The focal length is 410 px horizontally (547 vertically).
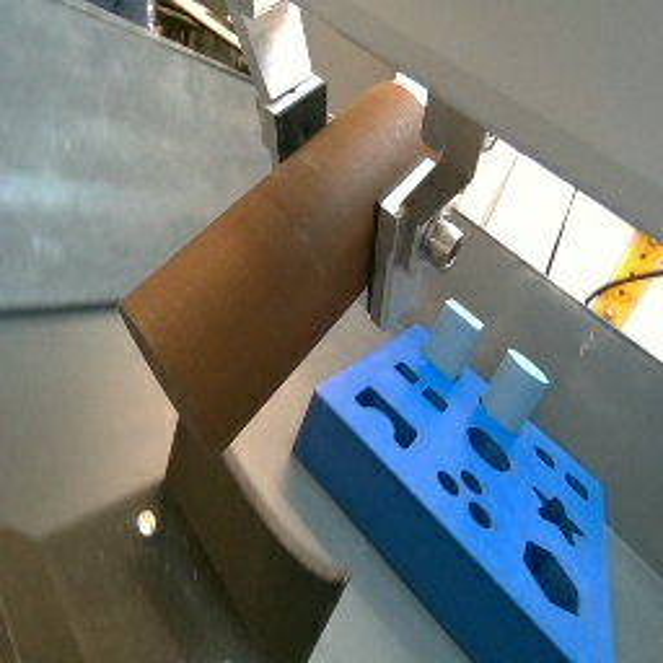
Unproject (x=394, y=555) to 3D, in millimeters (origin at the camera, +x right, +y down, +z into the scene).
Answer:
(51, 121, 289)

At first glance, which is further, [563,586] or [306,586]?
[563,586]

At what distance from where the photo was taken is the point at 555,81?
0.058 meters

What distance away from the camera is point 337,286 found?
10.8 cm

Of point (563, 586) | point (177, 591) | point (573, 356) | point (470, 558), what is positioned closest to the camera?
point (177, 591)

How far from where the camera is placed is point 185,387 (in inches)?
3.47

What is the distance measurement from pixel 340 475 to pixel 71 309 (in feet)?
0.786

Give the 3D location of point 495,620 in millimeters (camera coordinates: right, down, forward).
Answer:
(109, 138, 255)

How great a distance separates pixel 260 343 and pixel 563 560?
304 mm

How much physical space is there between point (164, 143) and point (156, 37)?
0.298 feet

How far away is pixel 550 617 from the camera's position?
249mm

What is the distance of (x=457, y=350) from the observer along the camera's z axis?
0.418 metres

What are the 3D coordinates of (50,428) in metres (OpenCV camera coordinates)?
(-0.170, 0.045, 0.249)

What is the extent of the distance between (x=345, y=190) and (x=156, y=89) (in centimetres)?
38.8

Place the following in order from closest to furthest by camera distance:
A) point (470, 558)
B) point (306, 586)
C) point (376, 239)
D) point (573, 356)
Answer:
point (376, 239) → point (306, 586) → point (470, 558) → point (573, 356)

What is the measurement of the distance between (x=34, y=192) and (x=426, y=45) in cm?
34.8

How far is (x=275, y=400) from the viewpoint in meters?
0.366

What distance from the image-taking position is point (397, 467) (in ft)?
0.941

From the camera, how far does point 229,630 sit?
20.8 cm

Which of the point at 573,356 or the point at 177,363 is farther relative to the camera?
the point at 573,356

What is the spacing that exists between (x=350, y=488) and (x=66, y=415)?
19.8 cm

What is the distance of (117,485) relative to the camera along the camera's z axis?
0.798ft

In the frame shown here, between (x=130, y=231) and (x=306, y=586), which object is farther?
(x=130, y=231)
